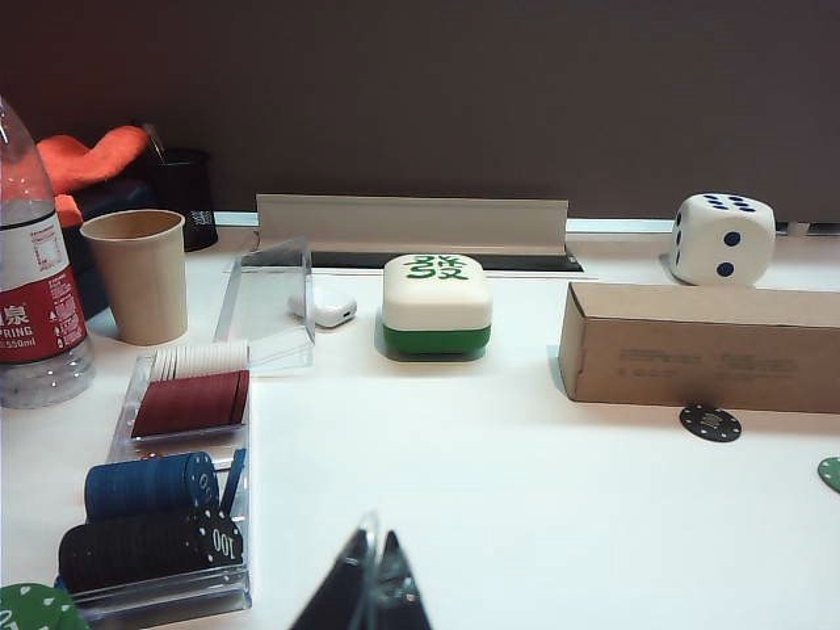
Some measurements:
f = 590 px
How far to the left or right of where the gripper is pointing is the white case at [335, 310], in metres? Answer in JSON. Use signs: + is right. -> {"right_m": -0.078}
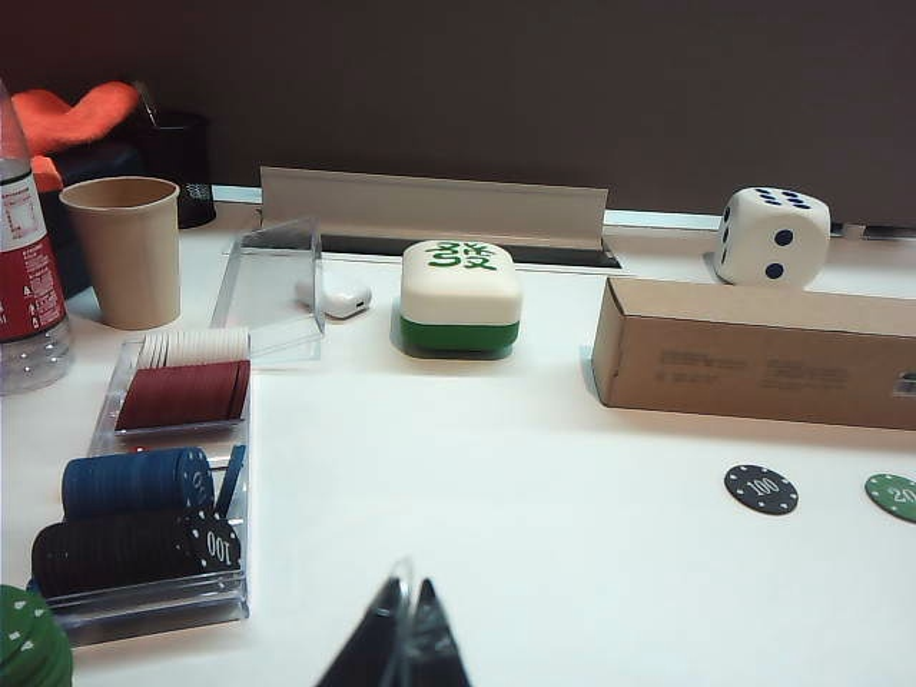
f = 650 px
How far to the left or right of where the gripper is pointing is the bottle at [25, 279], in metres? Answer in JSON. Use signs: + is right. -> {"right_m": -0.245}
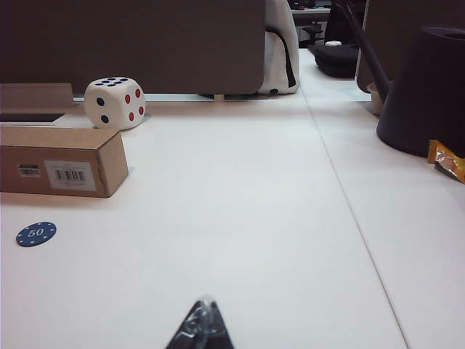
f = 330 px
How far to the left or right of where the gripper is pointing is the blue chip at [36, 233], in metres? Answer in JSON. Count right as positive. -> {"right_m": -0.211}
